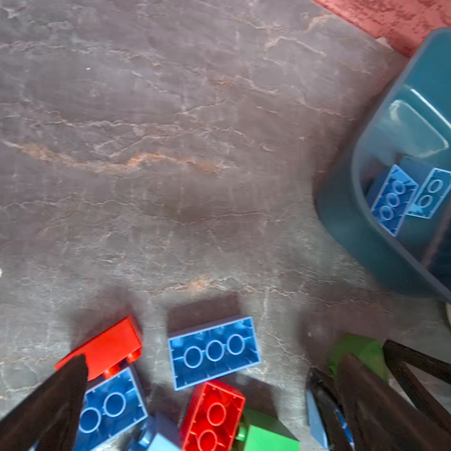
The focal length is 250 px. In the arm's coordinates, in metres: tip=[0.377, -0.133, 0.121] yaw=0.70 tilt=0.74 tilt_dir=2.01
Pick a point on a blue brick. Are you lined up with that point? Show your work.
Blue brick: pixel (213, 350)
Going straight down, the gripper lands at: (180, 333)
Gap right in the image ≈ 0.024 m
Gap up in the image ≈ -0.011 m
Image right, in the arm's axes = (cos(yaw), sin(yaw)) = (cos(0.70), sin(0.70)) = (0.765, 0.644)
Image up, in the arm's axes = (-sin(yaw), cos(yaw)) = (-0.644, 0.765)
Move = gap right × image right + gap up × image up = 0.024 × (0.765, 0.644) + (-0.011) × (-0.644, 0.765) = (0.025, 0.007) m
Goal = tip + move = (0.377, -0.133) + (0.025, 0.007) = (0.402, -0.126) m
Length of the move = √(0.025² + 0.007²) = 0.026 m
Lined up (within 0.02 m)? 0.026 ≥ 0.02, so no
